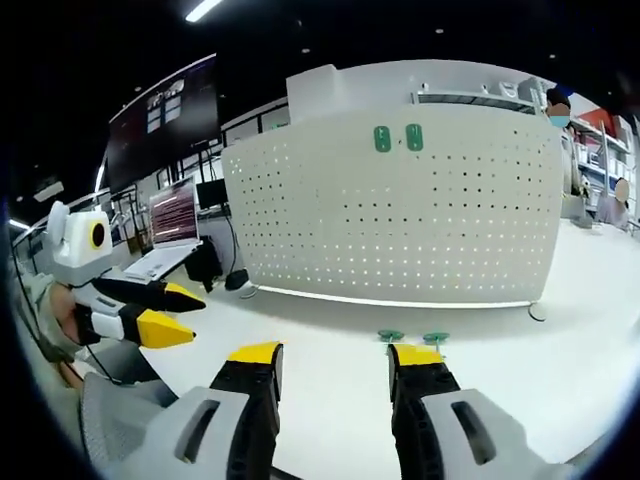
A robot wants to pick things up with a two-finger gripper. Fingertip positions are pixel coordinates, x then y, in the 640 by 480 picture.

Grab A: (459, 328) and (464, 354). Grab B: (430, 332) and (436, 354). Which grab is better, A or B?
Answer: B

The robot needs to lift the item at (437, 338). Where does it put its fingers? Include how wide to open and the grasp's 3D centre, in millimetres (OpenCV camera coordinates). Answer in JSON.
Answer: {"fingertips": [[435, 329], [438, 356]], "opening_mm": 61, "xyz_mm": [169, 156, 287]}

